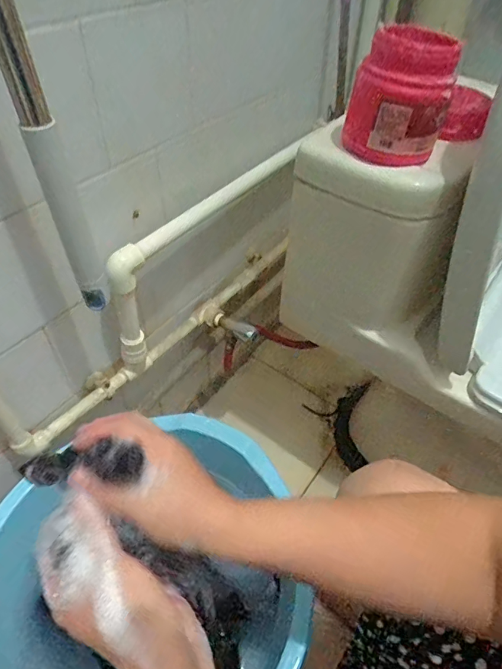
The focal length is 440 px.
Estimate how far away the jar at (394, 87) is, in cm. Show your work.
Edges: (418, 26), (383, 166)
Actual size ≈ 14.7 cm
Size in pixels = sqrt((418 - 383)^2 + (166 - 26)^2) = 144 px
Depth = focal length * actual size / size in pixels = 440 * 14.7 / 144 = 44.9 cm
